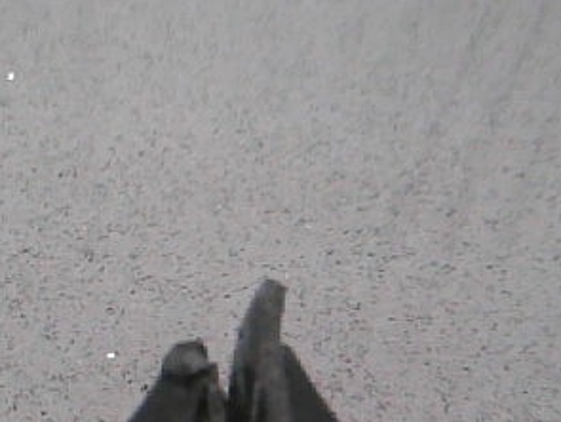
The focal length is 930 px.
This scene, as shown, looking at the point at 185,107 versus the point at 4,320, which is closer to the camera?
the point at 4,320

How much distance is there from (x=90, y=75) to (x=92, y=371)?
228 millimetres

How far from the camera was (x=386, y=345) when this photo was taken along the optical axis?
394 mm

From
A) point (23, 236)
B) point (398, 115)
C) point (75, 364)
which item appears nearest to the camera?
point (75, 364)

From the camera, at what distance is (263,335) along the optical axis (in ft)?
0.383

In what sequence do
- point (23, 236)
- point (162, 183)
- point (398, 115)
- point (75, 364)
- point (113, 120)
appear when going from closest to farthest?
point (75, 364) < point (23, 236) < point (162, 183) < point (113, 120) < point (398, 115)

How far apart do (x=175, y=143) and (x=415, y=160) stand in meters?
0.129

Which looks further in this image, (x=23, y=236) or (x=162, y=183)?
(x=162, y=183)

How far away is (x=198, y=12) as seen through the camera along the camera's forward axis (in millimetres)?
615

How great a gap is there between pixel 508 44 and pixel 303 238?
257mm

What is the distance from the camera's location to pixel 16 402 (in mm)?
351

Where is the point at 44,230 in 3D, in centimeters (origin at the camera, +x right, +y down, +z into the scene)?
(-11.0, 0.9, 42.9)

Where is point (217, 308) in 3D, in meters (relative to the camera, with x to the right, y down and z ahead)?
(-0.027, 0.042, 0.401)

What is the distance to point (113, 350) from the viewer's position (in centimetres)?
37.6

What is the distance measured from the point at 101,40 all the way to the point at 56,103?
0.077 meters

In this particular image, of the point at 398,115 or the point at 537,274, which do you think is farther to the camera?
the point at 398,115

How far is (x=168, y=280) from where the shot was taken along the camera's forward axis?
412 mm

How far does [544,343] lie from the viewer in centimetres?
40.5

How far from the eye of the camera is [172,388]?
10.3 centimetres

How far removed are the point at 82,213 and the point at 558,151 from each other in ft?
0.868

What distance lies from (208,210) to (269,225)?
1.22 inches

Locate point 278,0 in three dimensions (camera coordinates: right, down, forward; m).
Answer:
(-0.001, -0.144, 0.639)

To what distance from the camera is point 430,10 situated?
65.1 cm
